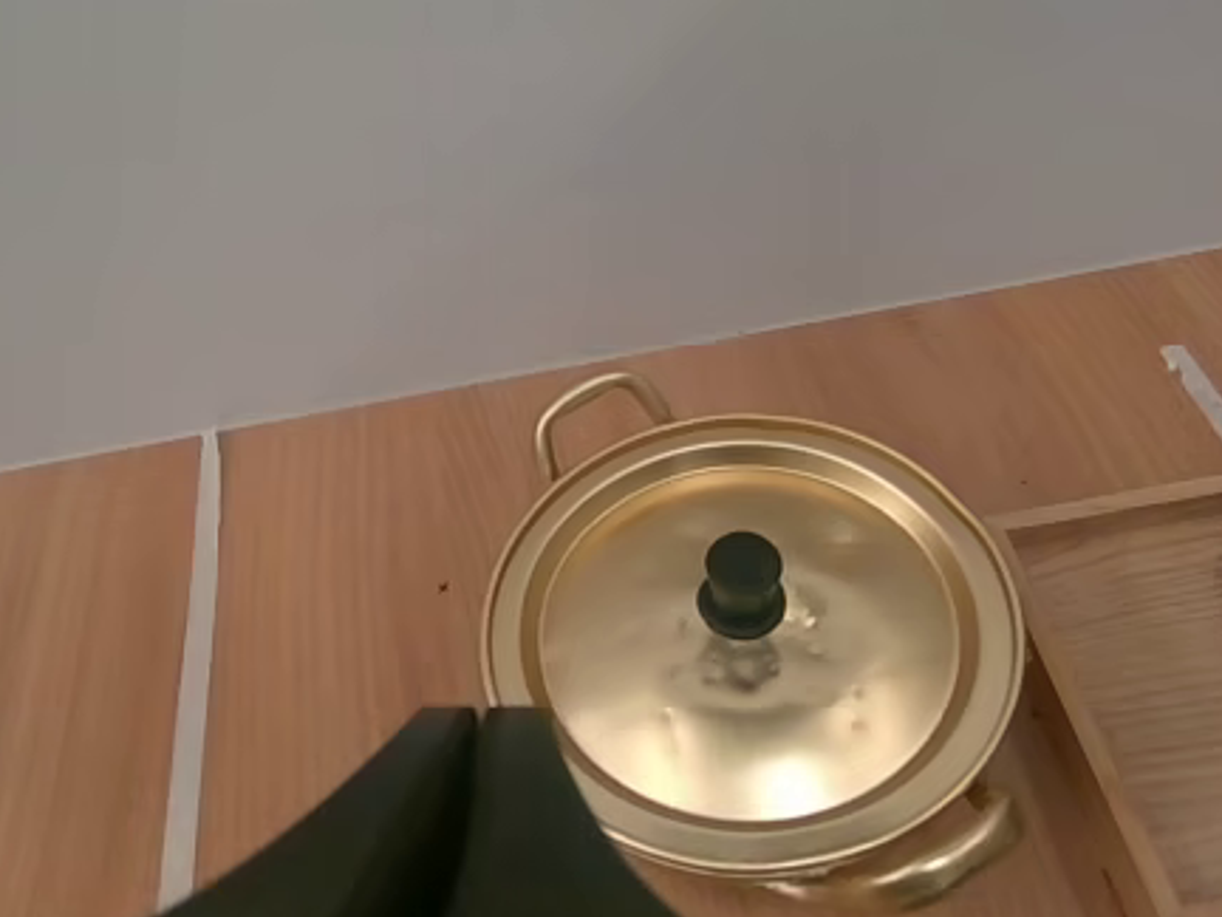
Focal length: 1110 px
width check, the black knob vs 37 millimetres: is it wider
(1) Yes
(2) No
2
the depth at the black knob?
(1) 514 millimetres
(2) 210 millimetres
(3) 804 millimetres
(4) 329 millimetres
4
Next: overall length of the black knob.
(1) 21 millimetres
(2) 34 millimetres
2
